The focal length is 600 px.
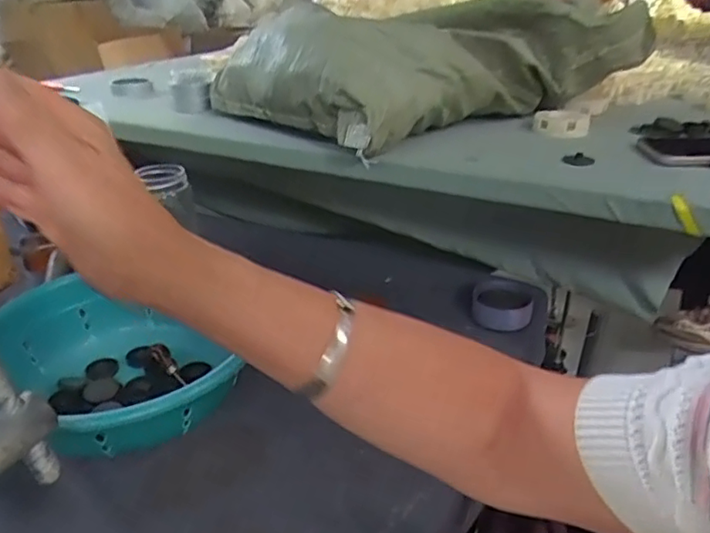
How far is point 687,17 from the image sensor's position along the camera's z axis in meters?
1.583

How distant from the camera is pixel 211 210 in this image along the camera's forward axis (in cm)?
103.8

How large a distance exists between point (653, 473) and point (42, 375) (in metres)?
0.584

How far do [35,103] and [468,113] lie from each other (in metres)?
0.584

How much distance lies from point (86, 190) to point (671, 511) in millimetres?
290

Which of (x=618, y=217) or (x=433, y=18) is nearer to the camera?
(x=618, y=217)

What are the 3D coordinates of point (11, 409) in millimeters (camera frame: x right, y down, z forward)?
(-177, 74, 308)

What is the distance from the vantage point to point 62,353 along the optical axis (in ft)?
2.045

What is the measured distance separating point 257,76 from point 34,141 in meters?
0.465

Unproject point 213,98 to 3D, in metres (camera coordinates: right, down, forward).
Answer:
(-0.196, -0.233, 0.831)

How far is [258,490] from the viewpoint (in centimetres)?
48.2

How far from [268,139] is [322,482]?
0.470 m

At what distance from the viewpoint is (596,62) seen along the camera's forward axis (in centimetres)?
80.3

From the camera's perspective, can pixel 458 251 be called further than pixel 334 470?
Yes

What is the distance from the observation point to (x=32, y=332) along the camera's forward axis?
606mm

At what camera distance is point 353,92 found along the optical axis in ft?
2.267

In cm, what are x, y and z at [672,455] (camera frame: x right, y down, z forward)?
(13.2, 7.8, 25.0)

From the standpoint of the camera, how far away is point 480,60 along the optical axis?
0.750 m

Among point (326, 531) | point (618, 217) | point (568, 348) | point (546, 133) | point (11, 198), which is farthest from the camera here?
point (568, 348)

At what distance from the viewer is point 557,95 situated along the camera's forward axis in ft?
2.640

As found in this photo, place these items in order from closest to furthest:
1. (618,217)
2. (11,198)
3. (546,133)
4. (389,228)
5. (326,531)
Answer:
(11,198)
(326,531)
(618,217)
(546,133)
(389,228)

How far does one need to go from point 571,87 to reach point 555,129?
9.6 cm

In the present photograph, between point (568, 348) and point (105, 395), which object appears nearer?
point (105, 395)
